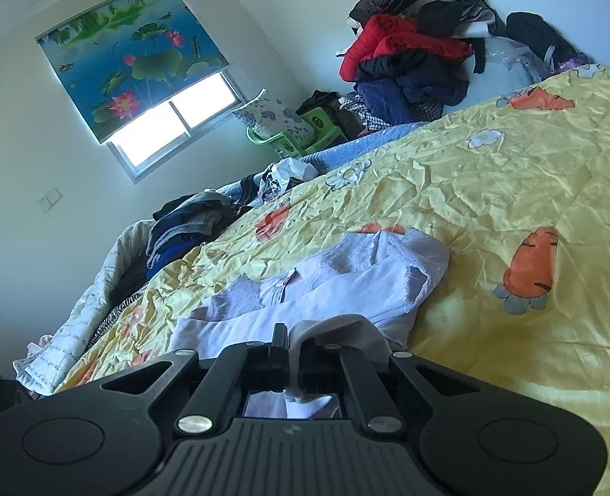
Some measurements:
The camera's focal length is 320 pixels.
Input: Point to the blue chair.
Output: I don't see any blue chair in this image.
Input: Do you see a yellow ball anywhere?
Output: no
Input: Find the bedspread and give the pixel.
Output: [512, 207]
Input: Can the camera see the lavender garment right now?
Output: yes
